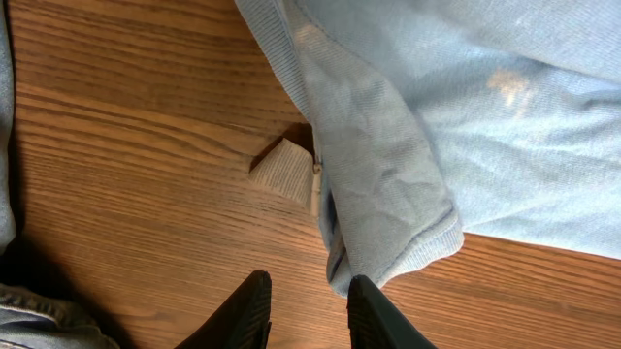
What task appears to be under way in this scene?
Handling or folding cloth items
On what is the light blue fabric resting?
The light blue fabric is resting on a brown wooden surface.
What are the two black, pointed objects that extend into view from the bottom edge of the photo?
They are the fingers of the gripper.
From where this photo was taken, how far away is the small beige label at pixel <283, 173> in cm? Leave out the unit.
15.9
